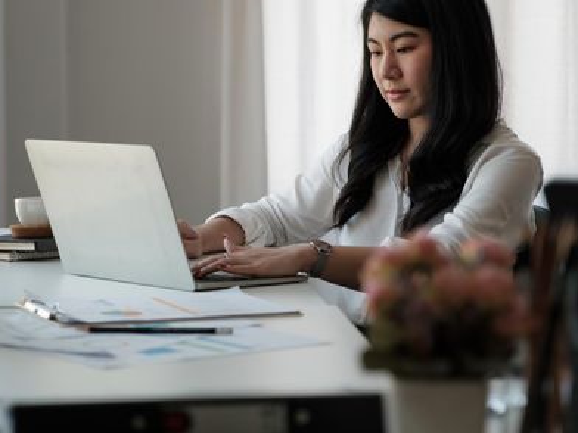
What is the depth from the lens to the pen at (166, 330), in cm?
245.1
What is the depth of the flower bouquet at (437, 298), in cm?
167.4
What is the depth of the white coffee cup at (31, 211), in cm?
316.8
